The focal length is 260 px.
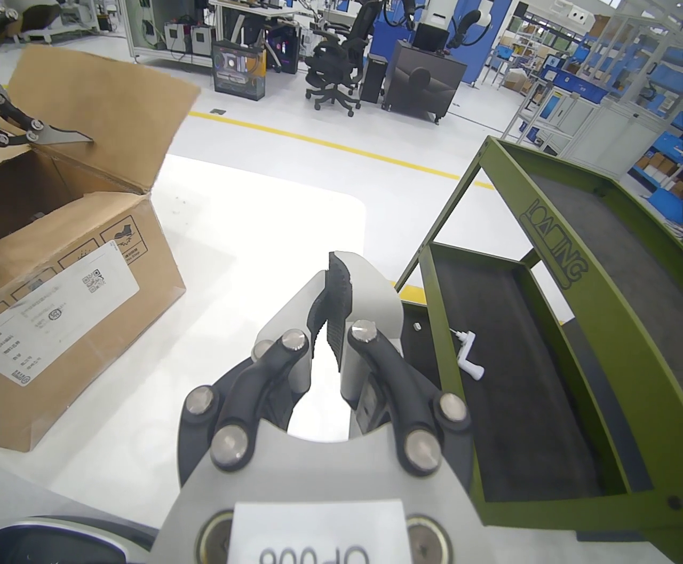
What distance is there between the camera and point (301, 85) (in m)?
3.078

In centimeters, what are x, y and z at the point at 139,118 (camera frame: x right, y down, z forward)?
(-20.2, -16.5, 25.7)

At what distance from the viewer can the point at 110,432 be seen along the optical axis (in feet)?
0.834

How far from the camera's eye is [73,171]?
28.7 centimetres

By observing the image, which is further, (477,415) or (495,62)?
(495,62)

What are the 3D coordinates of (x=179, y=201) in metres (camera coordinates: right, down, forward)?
(-0.297, -0.142, 0.492)

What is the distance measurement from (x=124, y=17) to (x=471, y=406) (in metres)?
4.250

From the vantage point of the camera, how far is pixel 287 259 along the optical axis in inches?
17.47

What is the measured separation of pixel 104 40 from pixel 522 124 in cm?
615.1

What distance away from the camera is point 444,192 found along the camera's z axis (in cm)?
205.8

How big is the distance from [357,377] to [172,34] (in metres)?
3.866

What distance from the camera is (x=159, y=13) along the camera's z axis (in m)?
2.428

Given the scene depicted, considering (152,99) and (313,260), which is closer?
(152,99)

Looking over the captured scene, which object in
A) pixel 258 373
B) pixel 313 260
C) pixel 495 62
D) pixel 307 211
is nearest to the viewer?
pixel 258 373

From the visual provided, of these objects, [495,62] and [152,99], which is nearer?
[152,99]

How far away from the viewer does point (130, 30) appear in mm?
2444

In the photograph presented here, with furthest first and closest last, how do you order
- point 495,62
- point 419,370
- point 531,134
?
point 495,62
point 531,134
point 419,370

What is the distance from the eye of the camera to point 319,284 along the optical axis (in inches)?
4.73

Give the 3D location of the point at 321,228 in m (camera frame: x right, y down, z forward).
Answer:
(-0.022, -0.091, 0.509)

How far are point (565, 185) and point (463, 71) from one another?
308.0 centimetres

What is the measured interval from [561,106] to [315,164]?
3.297 meters

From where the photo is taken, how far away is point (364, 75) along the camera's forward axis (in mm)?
2921

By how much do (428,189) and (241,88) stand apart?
2.074 meters
